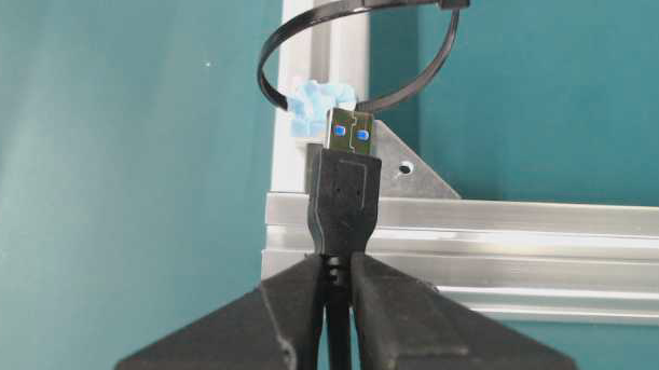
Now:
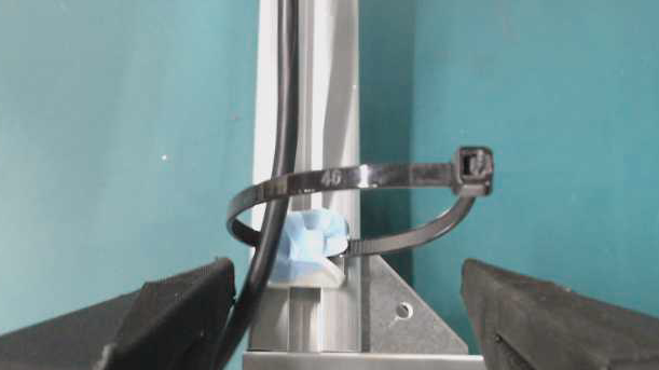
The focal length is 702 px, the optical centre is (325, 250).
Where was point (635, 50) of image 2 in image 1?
out of view
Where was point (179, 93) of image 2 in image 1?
[220, 8]
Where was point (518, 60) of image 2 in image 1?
out of view
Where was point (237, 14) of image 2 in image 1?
out of view
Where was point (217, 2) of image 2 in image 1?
out of view
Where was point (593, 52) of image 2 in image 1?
out of view
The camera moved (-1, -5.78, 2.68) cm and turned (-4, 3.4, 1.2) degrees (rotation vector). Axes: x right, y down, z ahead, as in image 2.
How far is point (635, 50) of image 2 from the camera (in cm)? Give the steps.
Same point in image 1: out of view, so can't triangulate
Estimated depth: about 24.9 cm
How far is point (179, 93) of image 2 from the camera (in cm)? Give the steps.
Same point in image 1: (220, 8)
Lens distortion: small
Without the rotation = (220, 8) rotated by (4, -3.4, -1.2) degrees = (168, -49)
Parallax in y = -49 - 93 = -142 px
Pixels from centre = -49 - 250 = -299 px
Depth = (focal length * move down - pixels from centre * move ahead) / parallax = (702 * (-5.78) - (-299) * 2.68) / (-142) = (-4057.56 - (-801.32)) / (-142) = -3256.24 / (-142) = 22.9 cm
